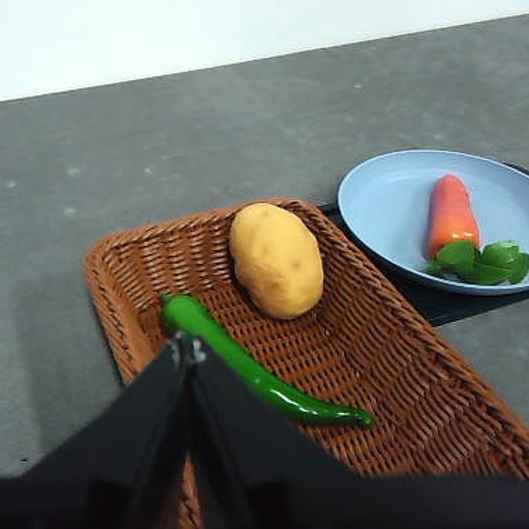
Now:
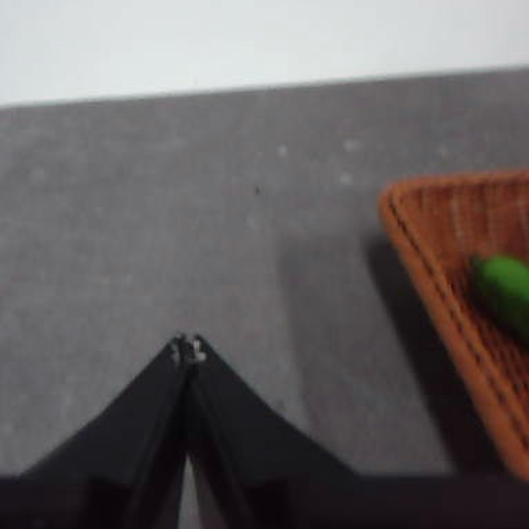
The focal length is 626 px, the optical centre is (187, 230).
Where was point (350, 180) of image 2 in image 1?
[72, 212]
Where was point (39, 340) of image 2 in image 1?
out of view
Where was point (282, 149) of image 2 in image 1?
[10, 183]
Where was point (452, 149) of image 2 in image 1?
[155, 168]
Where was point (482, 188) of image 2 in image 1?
[165, 236]
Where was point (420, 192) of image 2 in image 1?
[118, 247]
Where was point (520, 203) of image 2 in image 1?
[192, 244]
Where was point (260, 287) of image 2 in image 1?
[0, 345]
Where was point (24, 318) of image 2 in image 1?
out of view
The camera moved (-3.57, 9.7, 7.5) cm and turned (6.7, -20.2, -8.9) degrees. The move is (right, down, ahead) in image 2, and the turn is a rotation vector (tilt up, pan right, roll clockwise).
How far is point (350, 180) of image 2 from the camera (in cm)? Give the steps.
In image 1: (72, 212)
Lens distortion: small
Corrected for the turn = (72, 212) rotated by (-6.7, 20.2, 8.9) degrees = (293, 285)
Parallax in y = 285 - 180 = 105 px
Pixels from centre = 285 - 230 = 55 px
Depth = (focal length * move down - pixels from centre * move ahead) / parallax = (626 * 9.7 - 55 * 7.5) / 105 = (6072.2 - 412.5) / 105 = 5659.7 / 105 = 53.9 cm
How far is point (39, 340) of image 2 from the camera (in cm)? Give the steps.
In image 1: out of view, so can't triangulate
Depth by eye ~ 38.9 cm
